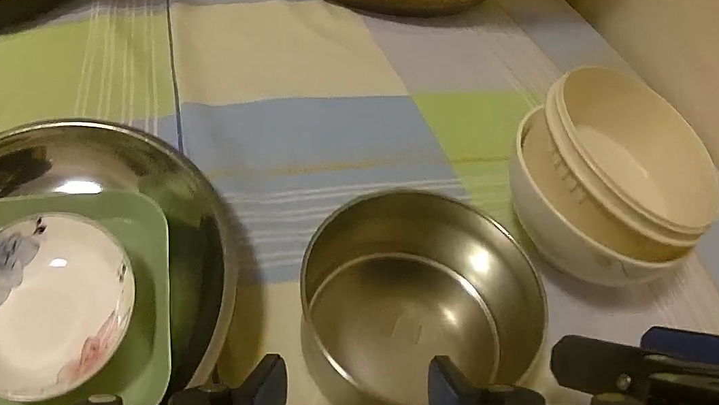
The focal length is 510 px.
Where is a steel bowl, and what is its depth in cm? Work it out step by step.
Pixel: (409, 276)
Edge pixels: (303, 307), (544, 294)
Span in pixels = √((544 - 303)² + (307 - 294)²) = 241 px
Physical span ≈ 11.6 cm
Distance from the camera = focal length × physical span / span in pixels = 510 × 11.6 / 241 = 24.5 cm
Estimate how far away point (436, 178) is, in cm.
32.0
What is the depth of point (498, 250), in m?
0.245
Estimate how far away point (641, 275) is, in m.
0.232
